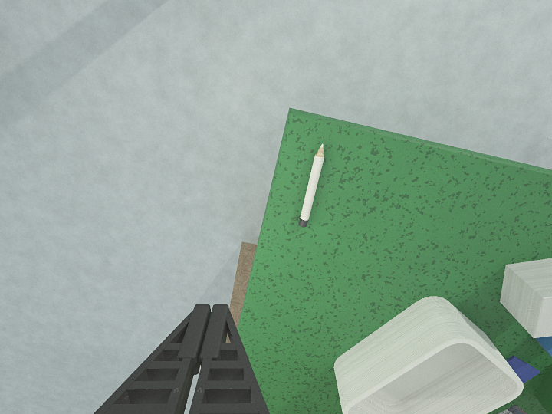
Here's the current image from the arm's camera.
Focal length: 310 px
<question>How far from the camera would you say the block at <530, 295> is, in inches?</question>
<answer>Approximately 13.6 inches.</answer>
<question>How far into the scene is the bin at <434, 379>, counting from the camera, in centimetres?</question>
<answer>Approximately 46.7 centimetres.</answer>
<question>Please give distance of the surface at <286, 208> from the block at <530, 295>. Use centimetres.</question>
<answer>Approximately 28.9 centimetres.</answer>
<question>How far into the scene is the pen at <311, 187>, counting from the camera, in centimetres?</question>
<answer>Approximately 32.7 centimetres.</answer>
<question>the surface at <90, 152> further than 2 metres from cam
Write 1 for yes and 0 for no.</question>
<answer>0</answer>
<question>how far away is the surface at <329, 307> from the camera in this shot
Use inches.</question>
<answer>Approximately 16.1 inches.</answer>
